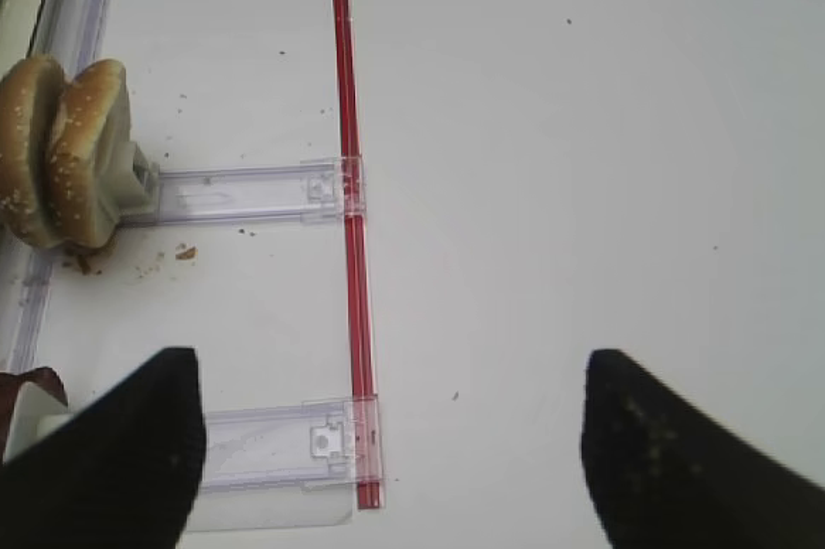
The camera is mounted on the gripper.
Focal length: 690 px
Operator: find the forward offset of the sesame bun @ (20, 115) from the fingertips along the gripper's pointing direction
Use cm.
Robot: around 19 cm
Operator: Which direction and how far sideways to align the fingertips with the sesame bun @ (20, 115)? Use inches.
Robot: left: 6 in
